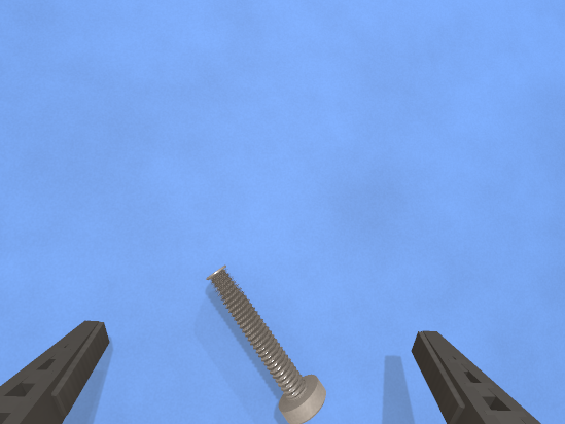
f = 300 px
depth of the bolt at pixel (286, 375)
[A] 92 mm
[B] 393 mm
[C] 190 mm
[A] 92 mm
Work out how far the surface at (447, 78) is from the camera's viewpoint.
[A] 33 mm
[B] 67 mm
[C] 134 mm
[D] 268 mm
[C] 134 mm
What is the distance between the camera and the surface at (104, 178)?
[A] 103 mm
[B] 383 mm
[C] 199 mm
[A] 103 mm
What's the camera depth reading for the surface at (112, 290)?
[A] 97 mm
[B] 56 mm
[A] 97 mm
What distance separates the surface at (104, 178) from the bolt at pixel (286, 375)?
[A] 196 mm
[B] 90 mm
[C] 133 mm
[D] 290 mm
[B] 90 mm
